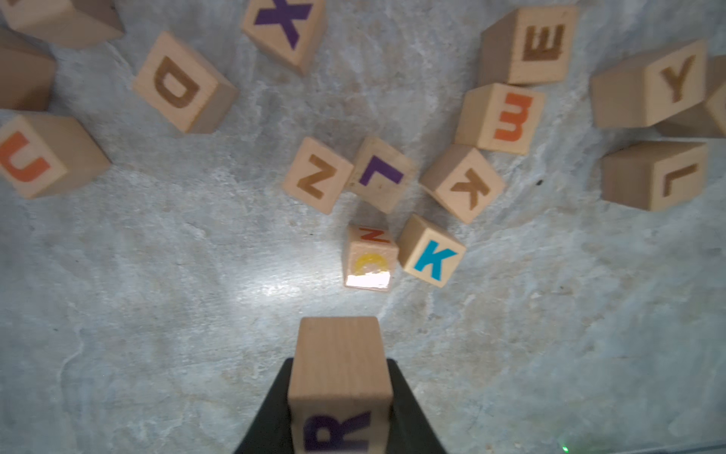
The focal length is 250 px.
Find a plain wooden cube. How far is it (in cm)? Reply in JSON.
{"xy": [341, 390], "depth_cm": 7.2}
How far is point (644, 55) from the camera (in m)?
0.14
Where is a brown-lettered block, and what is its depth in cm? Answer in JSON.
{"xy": [180, 84], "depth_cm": 12.1}
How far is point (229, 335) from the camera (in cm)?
20.0
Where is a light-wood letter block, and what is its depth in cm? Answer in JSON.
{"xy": [639, 166], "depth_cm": 15.1}
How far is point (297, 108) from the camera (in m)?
0.15
